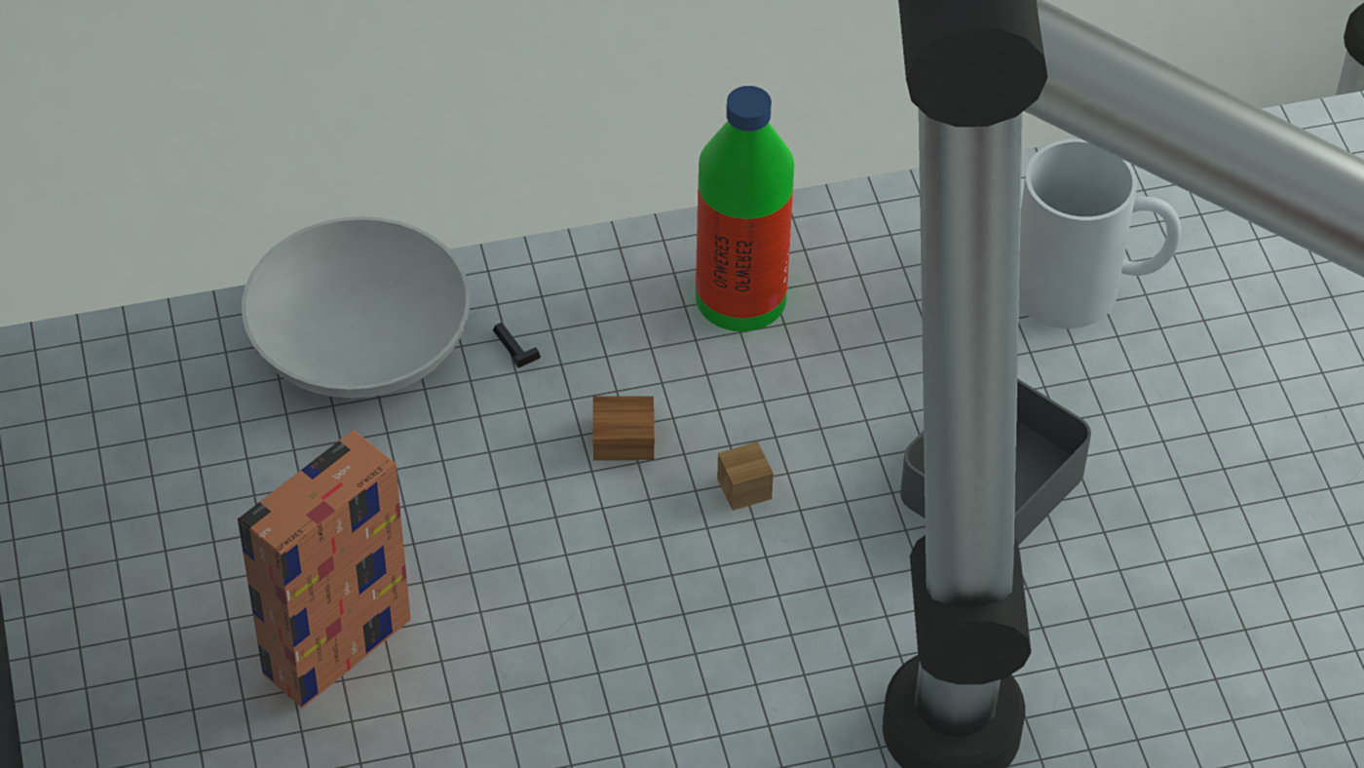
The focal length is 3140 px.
For this image, determine the depth of the bottle seen at (743, 217).
2.13 m
closer one? the bowl seen at (356, 306) / point (950, 96)
point (950, 96)
Could you estimate how far the block seen at (744, 476) is from the camera?
2.11 m
What's the distance from my viewpoint to the mug seen at (1080, 233)?
2.16 m
